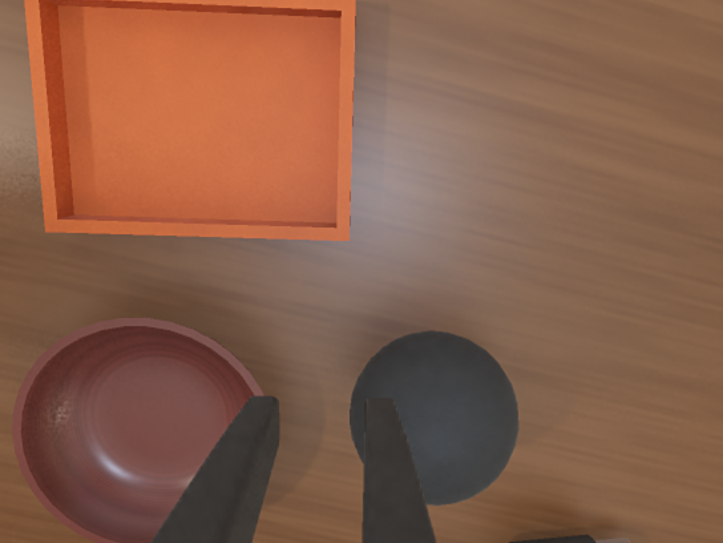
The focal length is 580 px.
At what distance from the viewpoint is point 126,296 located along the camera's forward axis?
21.7 cm

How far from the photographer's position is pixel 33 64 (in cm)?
18.4

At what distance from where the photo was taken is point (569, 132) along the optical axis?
0.205 m

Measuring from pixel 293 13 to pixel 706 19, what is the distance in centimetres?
14.0

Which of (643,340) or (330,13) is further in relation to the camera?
(643,340)

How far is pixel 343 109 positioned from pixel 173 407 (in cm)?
12.7

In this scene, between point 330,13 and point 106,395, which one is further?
point 106,395

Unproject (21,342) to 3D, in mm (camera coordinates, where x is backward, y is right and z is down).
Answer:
(-220, -127, 27)

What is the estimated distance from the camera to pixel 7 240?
0.694 ft

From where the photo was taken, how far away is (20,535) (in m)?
0.239

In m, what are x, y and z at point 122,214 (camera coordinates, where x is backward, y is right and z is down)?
(-0.207, -0.084, -0.020)

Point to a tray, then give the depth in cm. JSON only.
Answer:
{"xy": [193, 111], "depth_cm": 19.9}

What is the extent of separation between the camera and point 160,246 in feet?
0.698

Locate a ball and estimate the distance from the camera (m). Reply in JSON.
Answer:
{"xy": [443, 410], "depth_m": 0.170}

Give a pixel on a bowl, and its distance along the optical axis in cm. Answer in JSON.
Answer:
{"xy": [124, 423], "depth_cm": 22.4}

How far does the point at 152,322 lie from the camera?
19.6 centimetres

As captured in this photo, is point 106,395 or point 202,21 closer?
point 202,21

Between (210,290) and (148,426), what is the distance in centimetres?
5.8

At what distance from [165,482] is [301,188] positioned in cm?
12.6

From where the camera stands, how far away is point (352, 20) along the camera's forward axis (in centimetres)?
18.2
